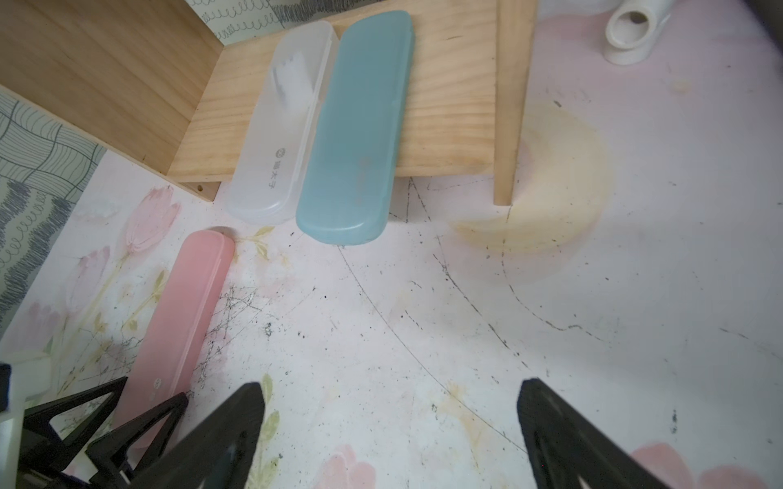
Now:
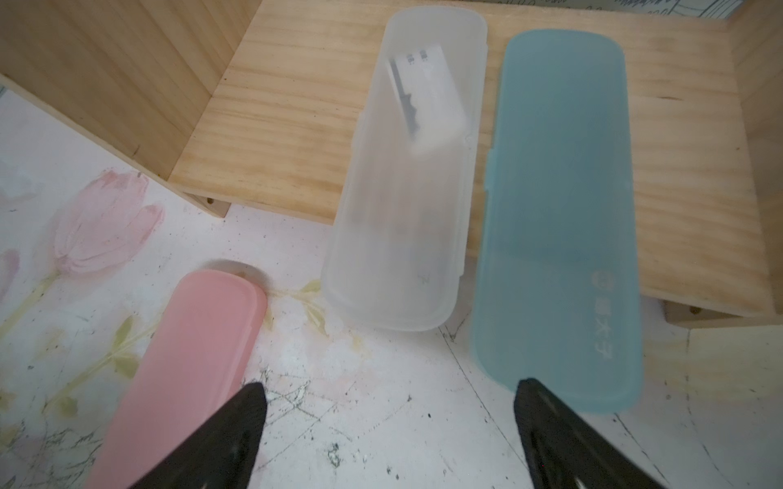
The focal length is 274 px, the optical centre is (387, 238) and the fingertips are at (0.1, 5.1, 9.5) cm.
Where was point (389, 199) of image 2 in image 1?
[264, 148]
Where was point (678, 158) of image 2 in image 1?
[451, 77]
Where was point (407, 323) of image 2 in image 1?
[263, 213]
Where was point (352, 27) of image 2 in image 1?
[266, 55]
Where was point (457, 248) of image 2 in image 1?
[296, 167]
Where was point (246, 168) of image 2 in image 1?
[204, 157]
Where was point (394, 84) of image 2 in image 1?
[273, 82]
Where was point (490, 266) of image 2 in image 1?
[311, 171]
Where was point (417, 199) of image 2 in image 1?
[278, 144]
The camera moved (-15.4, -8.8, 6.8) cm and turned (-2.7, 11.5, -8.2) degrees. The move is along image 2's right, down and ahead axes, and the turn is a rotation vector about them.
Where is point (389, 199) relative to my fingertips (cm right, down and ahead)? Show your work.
Same point in image 1: (264, 148)
Lens distortion: small
Corrected for the turn = (264, 148) rotated by (2.7, -11.5, 8.2) degrees = (205, 98)
Parallax in x = 205 − 389 = -184 px
Pixels from centre = 205 − 387 = -182 px
Depth = (focal length × move right − pixels from centre × move ahead) ÷ parallax = (274 × (-15.4) − (-182) × 6.8) ÷ (-184) = (-4219.6 − (-1237.6)) ÷ (-184) = -2982 ÷ (-184) = 16.2 cm
Right of the camera = (x − centre x) × depth ÷ focal length = (389 − 387) × 16.2 ÷ 274 = 0.1 cm
Down from the camera = (y − centre y) × depth ÷ focal length = (199 − 238) × 16.2 ÷ 274 = -2.3 cm
From the fingertips = (right, down, depth) − fingertips = (0.1, -2.3, 16.2) − (0.1, 5.1, 9.5) = (0.0, -7.4, 6.7) cm
Between the fingers? no
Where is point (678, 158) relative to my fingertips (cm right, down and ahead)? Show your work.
Same point in image 1: (451, 77)
Lens distortion: small
Corrected for the turn = (451, 77) rotated by (2.7, -11.5, 8.2) degrees = (419, 72)
Parallax in x = 419 − 678 = -259 px
Pixels from centre = 419 − 387 = 32 px
Depth = (focal length × move right − pixels from centre × move ahead) ÷ parallax = (274 × (-15.4) − 32 × 6.8) ÷ (-259) = (-4219.6 − 217.6) ÷ (-259) = -4437.2 ÷ (-259) = 17.1 cm
Right of the camera ≈ 18.3 cm
Down from the camera ≈ -4.7 cm
From the fingertips = (right, down, depth) − fingertips = (18.3, -4.7, 17.1) − (0.1, 5.1, 9.5) = (18.2, -9.8, 7.6) cm
Between the fingers? no
